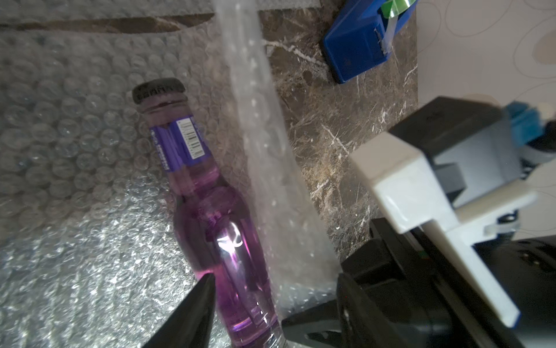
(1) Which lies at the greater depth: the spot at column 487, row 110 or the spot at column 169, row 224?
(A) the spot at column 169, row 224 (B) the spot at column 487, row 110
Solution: A
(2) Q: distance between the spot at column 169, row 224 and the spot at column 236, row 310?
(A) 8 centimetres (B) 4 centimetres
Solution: A
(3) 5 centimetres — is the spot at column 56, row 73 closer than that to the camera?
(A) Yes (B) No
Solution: B
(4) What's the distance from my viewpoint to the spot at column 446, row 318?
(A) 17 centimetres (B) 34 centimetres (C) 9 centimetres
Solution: C
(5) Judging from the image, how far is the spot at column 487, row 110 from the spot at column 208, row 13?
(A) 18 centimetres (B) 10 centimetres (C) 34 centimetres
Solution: A
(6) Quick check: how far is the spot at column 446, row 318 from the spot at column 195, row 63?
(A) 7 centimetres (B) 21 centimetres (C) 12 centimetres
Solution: B
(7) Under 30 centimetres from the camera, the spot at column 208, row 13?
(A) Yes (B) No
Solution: A
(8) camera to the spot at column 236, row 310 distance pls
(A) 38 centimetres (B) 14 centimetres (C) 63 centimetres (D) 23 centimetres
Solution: B
